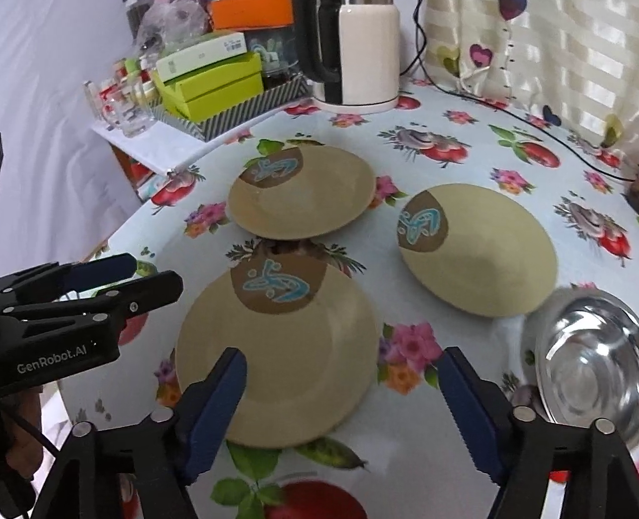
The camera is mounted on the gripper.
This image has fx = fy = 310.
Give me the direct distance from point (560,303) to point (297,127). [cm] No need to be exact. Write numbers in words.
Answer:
Forty centimetres
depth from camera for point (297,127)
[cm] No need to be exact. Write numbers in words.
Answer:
Forty-two centimetres
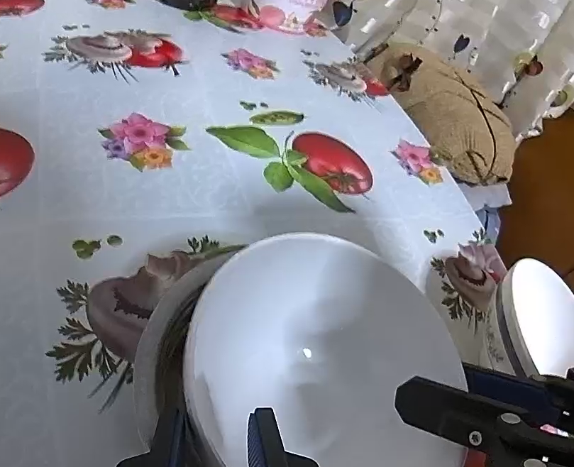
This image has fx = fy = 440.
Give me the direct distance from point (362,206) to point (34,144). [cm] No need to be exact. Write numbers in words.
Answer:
Twenty-two centimetres
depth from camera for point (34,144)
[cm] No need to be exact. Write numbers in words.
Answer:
Twenty-three centimetres
